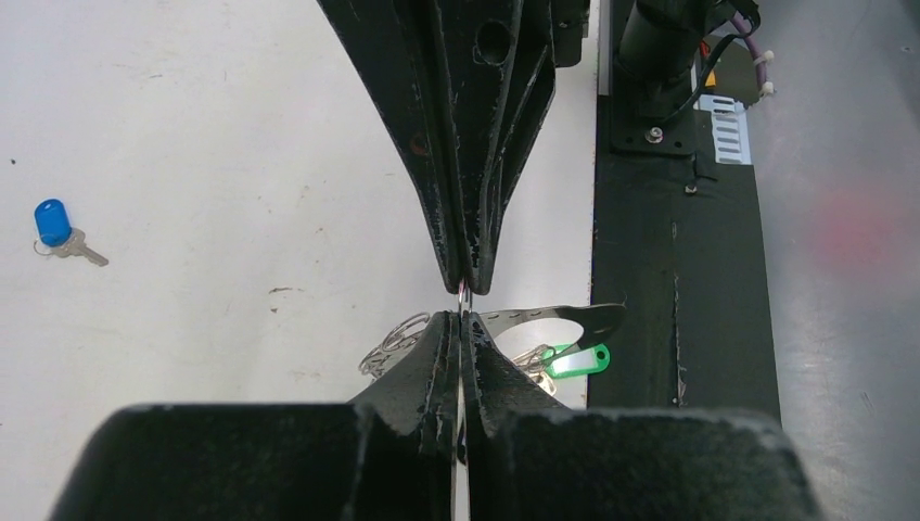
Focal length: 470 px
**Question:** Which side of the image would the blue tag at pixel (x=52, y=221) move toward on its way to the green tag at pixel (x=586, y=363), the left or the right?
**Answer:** Right

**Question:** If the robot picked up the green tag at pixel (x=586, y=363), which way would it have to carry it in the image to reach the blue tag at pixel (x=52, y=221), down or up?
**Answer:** Up

